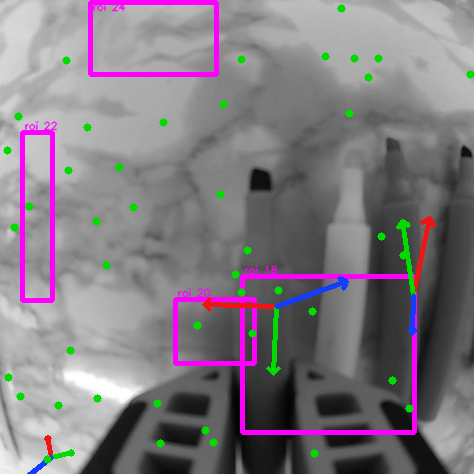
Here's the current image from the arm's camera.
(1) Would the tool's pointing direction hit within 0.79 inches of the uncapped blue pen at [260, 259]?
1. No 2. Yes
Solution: 1
